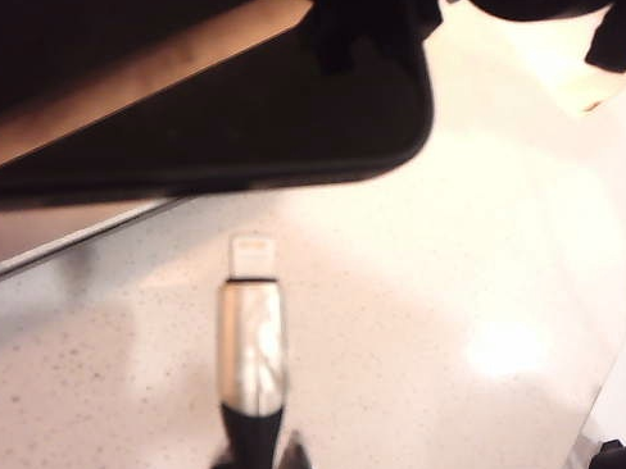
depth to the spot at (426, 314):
28.7 centimetres
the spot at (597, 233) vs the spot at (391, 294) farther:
the spot at (597, 233)
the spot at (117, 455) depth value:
18.0 centimetres
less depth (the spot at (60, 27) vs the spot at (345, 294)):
the spot at (60, 27)
